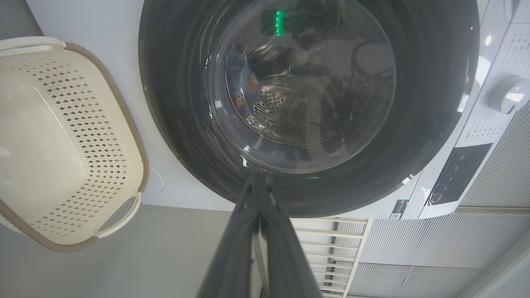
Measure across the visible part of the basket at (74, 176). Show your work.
Physical size ≈ 31.7 cm
Opposite edges: (74, 44), (74, 251)
Size in the image = 251 − 44 = 207 px
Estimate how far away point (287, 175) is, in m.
0.395
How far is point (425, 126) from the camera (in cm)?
27.8
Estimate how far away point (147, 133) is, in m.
0.418
